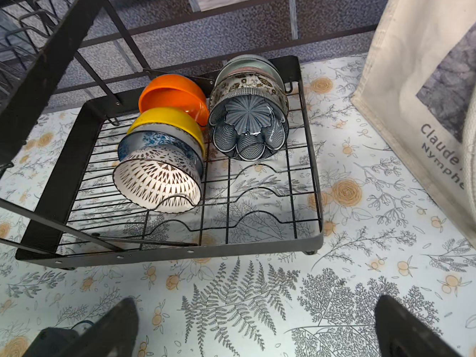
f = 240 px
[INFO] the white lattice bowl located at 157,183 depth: 15.1 inches
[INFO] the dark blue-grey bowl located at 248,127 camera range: 15.3 inches
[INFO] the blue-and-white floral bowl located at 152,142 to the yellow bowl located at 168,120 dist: 1.5 inches
